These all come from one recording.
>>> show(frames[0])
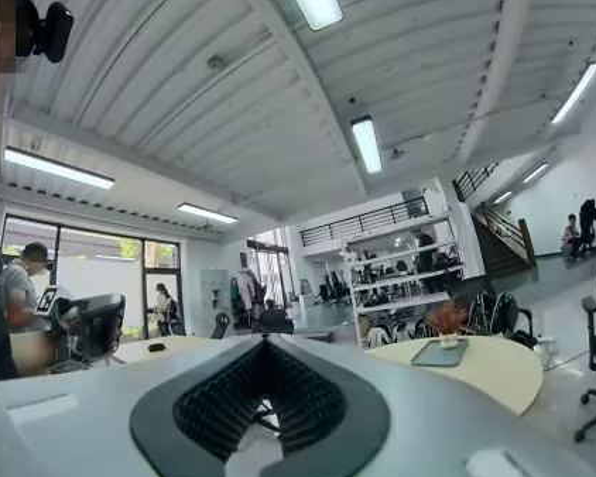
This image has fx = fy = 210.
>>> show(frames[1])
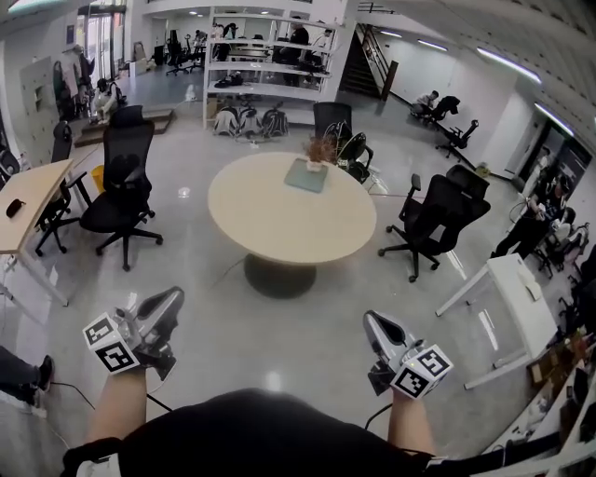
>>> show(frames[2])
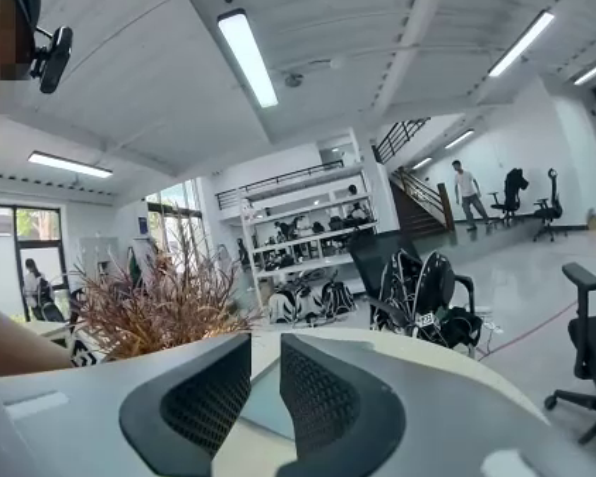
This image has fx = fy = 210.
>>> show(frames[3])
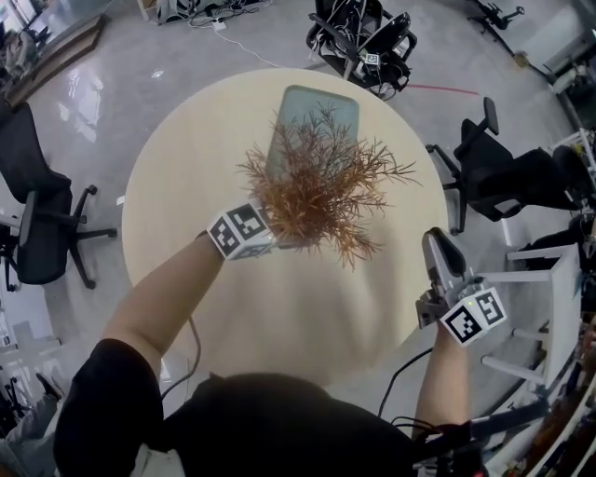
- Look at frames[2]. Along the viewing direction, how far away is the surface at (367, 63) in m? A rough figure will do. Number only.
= 2.1
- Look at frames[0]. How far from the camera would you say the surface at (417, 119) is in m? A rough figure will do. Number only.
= 2.4
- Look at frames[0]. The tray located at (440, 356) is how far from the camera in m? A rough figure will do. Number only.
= 0.9
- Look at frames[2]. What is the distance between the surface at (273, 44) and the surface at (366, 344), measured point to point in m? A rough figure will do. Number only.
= 2.4
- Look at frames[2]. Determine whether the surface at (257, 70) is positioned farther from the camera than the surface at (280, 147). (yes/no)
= No
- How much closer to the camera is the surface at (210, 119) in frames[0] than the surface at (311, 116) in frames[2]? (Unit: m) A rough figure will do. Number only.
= 1.4
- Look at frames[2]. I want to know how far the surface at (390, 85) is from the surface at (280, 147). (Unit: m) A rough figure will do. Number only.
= 2.0
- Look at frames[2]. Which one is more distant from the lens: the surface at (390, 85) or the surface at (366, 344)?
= surface at (390, 85)
